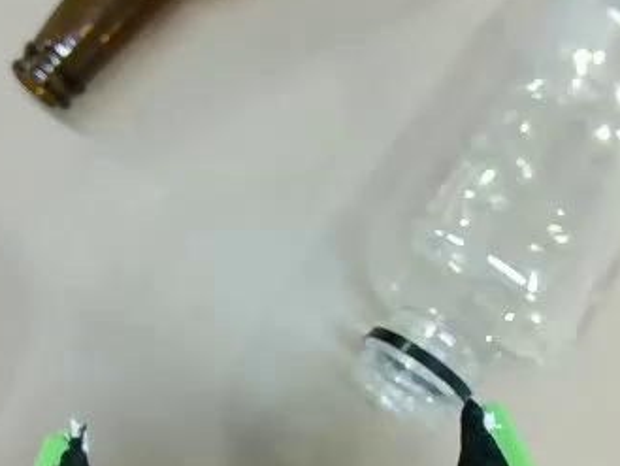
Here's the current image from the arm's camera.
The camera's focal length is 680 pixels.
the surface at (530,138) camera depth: 0.23 metres
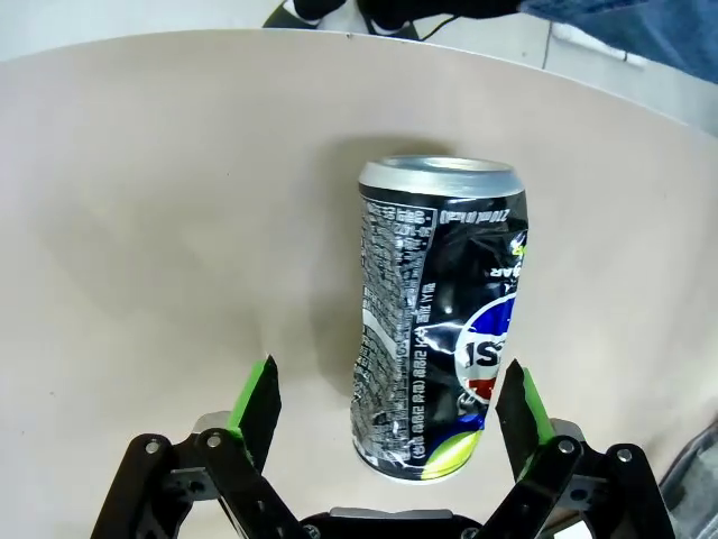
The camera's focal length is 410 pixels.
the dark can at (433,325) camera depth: 0.12 metres
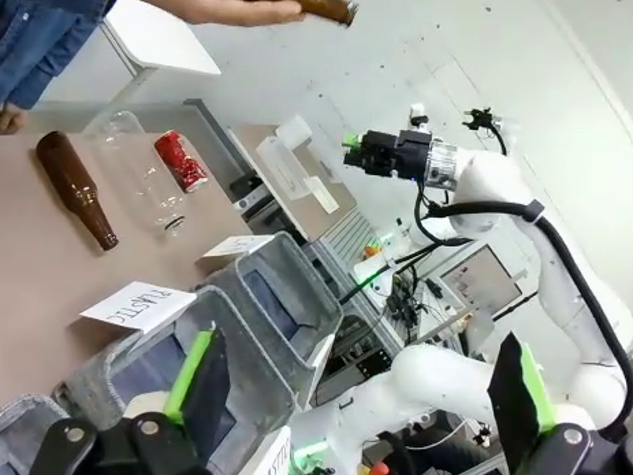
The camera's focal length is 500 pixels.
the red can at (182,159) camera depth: 0.98 metres
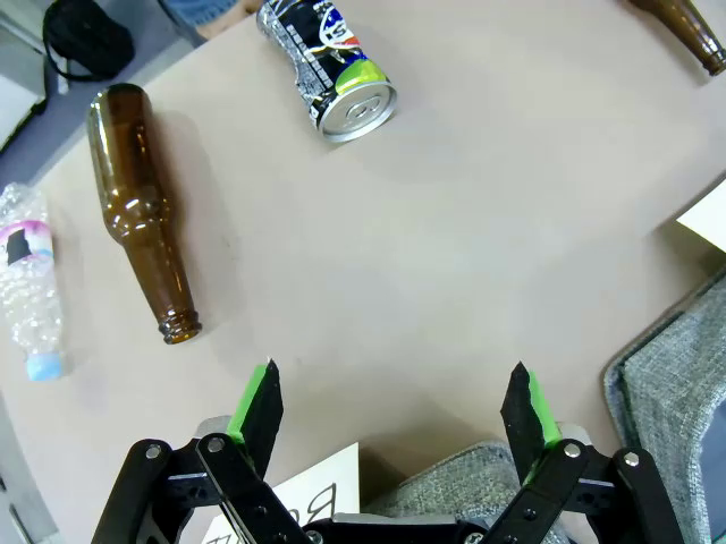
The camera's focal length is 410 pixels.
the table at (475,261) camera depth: 0.24 metres
